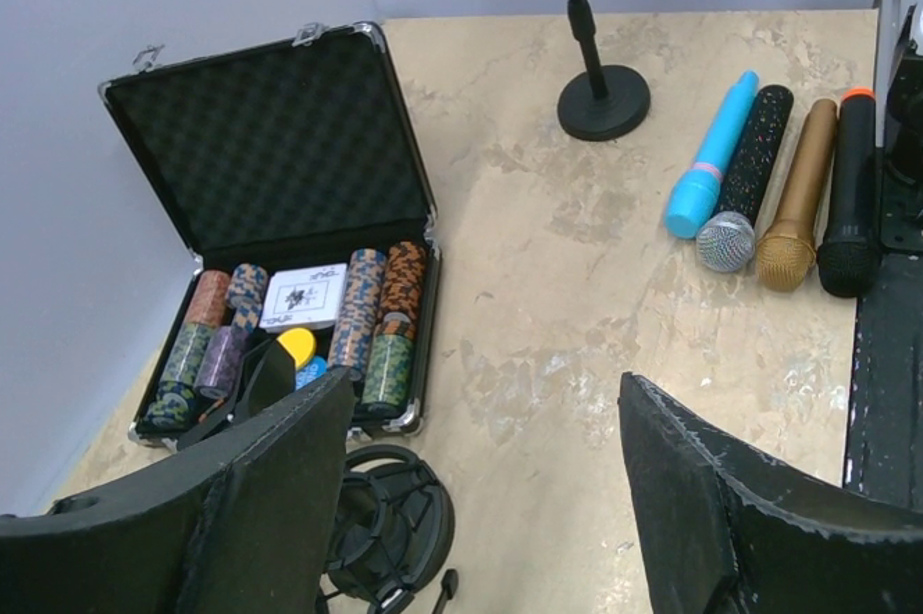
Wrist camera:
- remaining stroke from fingertips to the gold microphone at pixel (787, 242) (m): 0.285
- required lateral move for the gold microphone at pixel (787, 242): right
